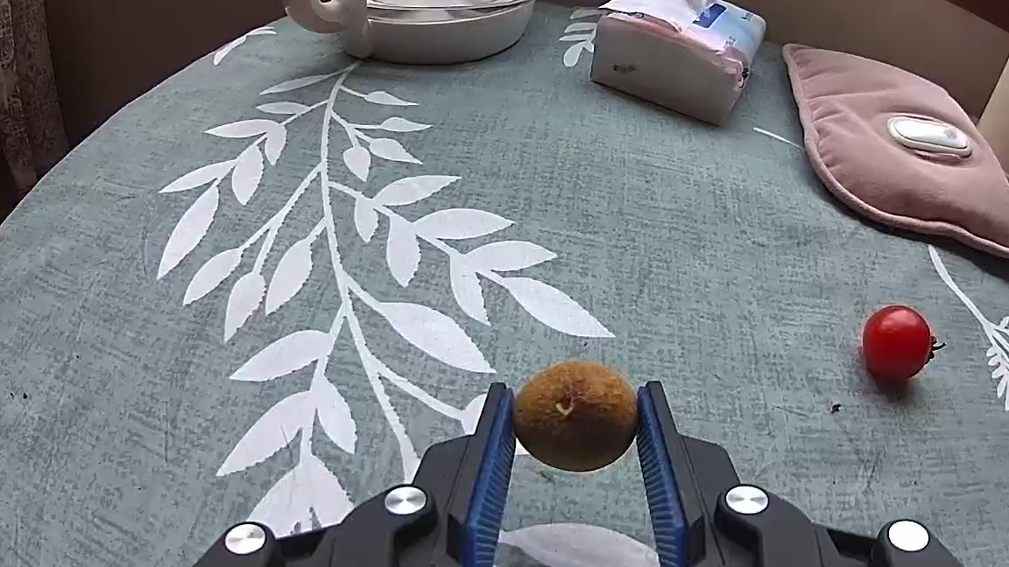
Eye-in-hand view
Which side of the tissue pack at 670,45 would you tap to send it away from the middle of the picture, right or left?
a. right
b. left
b.
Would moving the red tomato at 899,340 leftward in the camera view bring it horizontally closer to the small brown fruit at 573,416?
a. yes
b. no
a.
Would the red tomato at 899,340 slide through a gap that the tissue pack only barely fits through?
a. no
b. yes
b.
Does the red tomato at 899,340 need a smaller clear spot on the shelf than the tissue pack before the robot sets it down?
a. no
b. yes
b.
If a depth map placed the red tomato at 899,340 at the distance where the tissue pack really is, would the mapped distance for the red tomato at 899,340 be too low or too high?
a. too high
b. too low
a.
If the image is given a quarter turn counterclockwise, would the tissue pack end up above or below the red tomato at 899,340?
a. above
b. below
b.
